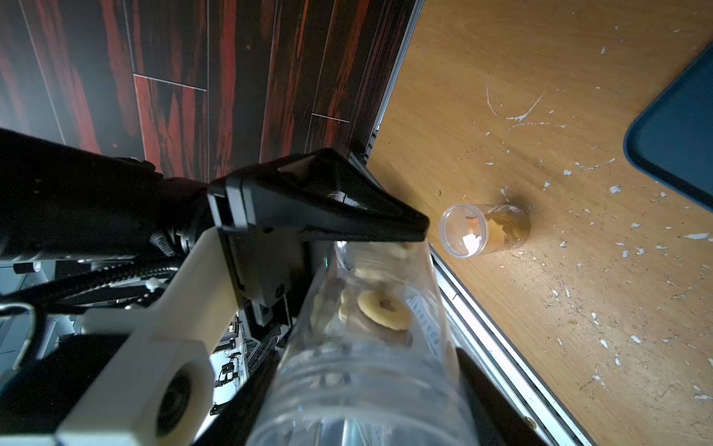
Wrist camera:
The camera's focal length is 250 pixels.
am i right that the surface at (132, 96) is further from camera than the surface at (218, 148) No.
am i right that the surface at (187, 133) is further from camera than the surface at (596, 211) Yes.
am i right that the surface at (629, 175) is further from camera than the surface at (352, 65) No.
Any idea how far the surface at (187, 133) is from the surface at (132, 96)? 9.7 cm.
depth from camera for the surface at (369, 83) 64.3 cm.
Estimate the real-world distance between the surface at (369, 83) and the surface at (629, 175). 54.0 cm.
